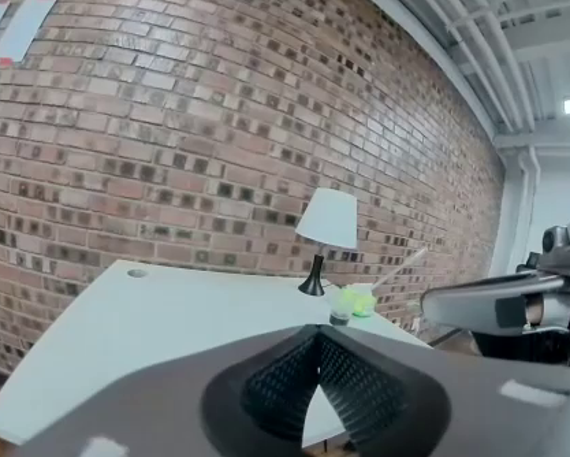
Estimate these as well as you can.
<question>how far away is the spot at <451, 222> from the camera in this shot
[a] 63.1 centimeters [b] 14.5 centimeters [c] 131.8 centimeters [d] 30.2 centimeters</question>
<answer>[c]</answer>
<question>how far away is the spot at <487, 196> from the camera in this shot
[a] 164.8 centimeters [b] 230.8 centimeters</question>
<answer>[a]</answer>
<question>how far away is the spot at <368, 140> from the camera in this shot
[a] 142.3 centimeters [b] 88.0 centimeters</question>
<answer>[b]</answer>
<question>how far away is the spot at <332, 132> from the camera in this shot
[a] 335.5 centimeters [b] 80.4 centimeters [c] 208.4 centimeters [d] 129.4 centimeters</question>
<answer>[b]</answer>
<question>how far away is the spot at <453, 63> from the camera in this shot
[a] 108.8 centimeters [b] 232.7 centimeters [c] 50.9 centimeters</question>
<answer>[a]</answer>
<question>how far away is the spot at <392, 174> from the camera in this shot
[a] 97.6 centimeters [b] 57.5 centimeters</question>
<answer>[a]</answer>
